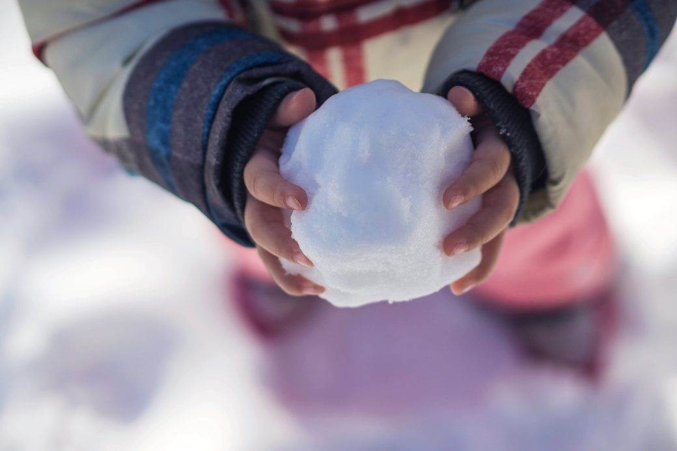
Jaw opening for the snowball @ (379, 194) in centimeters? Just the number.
10.3
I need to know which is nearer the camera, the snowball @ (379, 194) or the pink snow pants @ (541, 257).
snowball
